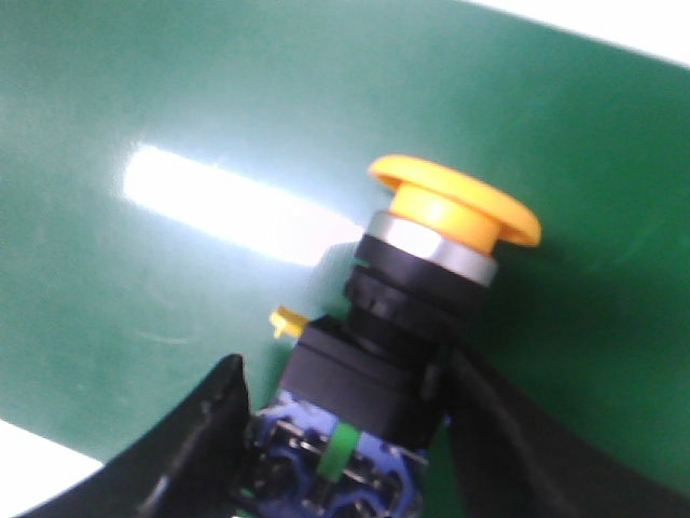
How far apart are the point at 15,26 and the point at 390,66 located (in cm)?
11.2

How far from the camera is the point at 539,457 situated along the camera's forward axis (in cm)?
7.3

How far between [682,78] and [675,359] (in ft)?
0.234

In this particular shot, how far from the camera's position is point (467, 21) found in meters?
0.142

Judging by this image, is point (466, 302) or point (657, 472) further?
point (657, 472)

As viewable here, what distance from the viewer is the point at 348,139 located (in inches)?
5.72

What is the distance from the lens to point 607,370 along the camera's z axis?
137 mm

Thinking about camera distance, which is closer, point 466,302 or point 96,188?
point 466,302

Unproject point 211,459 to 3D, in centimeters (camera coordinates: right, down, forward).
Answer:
(-2.1, 3.5, 8.7)

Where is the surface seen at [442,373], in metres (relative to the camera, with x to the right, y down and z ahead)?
(0.021, 0.026, 0.110)

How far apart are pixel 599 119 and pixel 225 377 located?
4.40 inches

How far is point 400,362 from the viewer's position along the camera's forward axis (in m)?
0.104

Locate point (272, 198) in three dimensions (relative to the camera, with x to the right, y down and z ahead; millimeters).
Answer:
(-19, -13, 148)

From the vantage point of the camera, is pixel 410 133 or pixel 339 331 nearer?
pixel 339 331

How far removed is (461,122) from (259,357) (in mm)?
84

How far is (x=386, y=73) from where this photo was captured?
0.473ft

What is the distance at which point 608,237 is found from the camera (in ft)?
0.451

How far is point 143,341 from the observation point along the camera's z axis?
0.151 meters

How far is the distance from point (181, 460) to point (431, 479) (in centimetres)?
8.8

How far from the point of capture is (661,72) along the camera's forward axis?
0.136m

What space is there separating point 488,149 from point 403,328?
6.3 cm
